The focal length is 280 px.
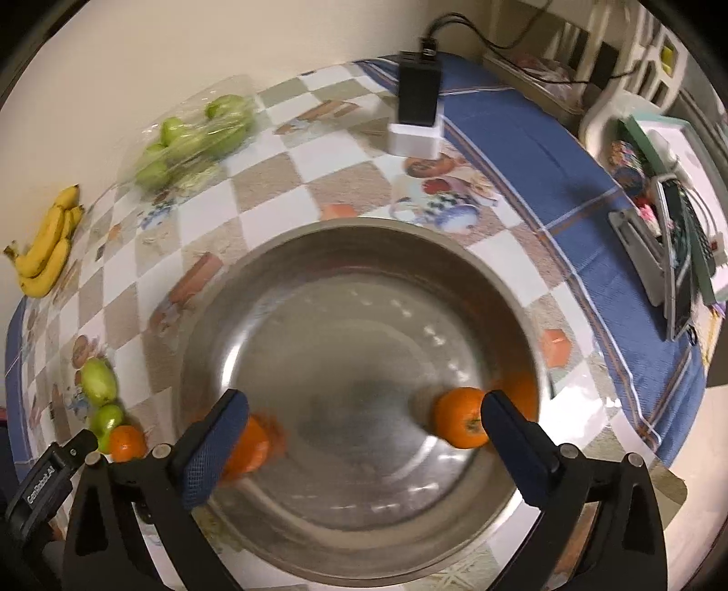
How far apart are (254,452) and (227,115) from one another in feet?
1.001

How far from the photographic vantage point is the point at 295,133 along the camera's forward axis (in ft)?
0.850

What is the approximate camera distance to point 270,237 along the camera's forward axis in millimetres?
218

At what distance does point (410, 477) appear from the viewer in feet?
0.515

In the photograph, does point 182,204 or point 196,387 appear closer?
point 196,387

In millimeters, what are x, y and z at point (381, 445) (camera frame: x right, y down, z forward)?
(12, 85, 165)

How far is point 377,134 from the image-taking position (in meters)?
0.249

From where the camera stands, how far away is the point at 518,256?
0.195 meters

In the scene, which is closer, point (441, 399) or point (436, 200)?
point (441, 399)

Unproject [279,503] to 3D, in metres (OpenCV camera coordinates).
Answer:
(-0.057, 0.131, 0.152)

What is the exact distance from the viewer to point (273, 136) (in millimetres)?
262

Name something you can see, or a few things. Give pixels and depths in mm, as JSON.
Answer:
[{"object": "white block", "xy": [414, 142], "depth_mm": 217}, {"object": "steel bowl", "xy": [364, 246], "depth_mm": 185}]

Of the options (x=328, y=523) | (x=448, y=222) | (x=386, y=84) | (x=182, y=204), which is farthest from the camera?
(x=386, y=84)

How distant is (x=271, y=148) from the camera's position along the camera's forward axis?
0.835 ft

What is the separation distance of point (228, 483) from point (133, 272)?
0.236 meters

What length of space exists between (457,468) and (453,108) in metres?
0.370

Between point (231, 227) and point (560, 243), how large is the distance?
0.296 meters

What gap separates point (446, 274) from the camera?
6.94 inches
